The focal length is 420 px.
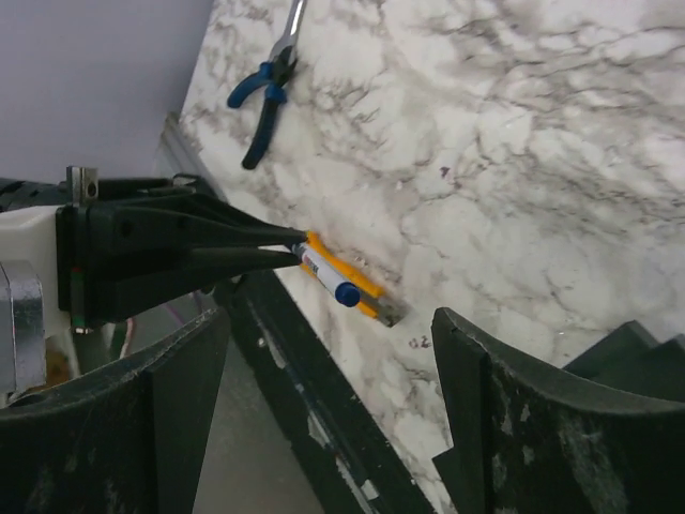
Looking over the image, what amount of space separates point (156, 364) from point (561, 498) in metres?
0.081

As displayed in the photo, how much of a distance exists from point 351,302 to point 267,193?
0.353 m

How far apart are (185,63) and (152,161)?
0.623 feet

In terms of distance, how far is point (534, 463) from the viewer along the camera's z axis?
6.5 centimetres

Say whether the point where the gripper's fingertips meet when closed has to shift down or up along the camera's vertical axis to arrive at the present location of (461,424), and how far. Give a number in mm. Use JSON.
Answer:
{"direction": "down", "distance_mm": 22}

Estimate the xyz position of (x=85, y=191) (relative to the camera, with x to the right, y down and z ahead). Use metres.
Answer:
(-0.118, -0.031, 0.188)

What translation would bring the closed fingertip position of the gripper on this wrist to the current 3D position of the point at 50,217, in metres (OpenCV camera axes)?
(-0.122, -0.038, 0.031)

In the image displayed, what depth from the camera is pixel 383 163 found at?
14.70 inches

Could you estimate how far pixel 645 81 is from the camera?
0.232m

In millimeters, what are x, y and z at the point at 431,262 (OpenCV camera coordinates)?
(69, 2, 335)

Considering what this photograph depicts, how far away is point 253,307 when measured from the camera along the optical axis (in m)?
0.524

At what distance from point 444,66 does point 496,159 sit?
0.091 m

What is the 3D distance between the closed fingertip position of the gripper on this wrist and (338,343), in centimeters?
27.0

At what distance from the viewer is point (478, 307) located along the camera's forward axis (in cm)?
30.4

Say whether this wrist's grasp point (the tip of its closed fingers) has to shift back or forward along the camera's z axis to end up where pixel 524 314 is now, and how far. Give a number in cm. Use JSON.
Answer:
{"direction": "forward", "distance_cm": 13.1}

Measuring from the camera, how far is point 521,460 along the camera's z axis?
69mm

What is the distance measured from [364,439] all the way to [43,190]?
0.316 metres

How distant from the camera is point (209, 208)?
0.890ft

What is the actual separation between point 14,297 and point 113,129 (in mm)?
676

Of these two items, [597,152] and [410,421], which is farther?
[410,421]

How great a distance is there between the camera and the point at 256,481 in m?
0.511

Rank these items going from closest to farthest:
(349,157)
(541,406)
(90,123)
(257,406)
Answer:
(541,406)
(349,157)
(257,406)
(90,123)

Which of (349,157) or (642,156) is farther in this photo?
(349,157)

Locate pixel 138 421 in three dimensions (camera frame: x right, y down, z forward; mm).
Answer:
(-42, 33, 85)

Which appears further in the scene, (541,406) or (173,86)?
(173,86)

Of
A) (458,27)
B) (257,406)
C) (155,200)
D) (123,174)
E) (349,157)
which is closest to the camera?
(155,200)

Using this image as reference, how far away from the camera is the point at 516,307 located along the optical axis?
0.284 meters
